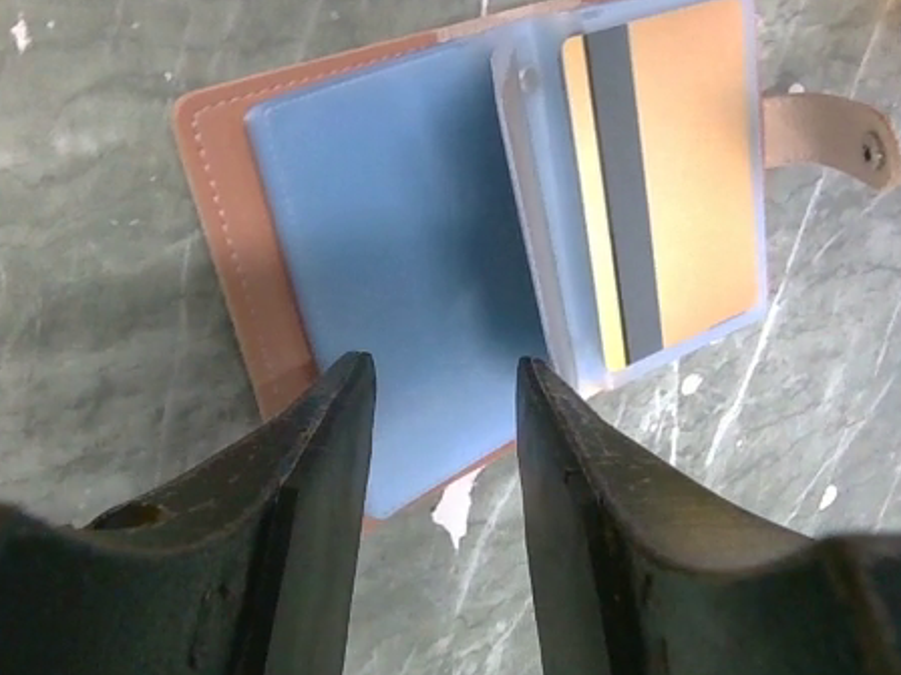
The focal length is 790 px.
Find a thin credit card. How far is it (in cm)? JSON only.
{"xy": [656, 85], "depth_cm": 18.7}
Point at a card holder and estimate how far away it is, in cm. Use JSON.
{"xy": [387, 191], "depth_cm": 16.2}
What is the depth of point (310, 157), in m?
0.15
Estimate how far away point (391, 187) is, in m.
0.16
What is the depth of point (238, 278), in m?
0.15
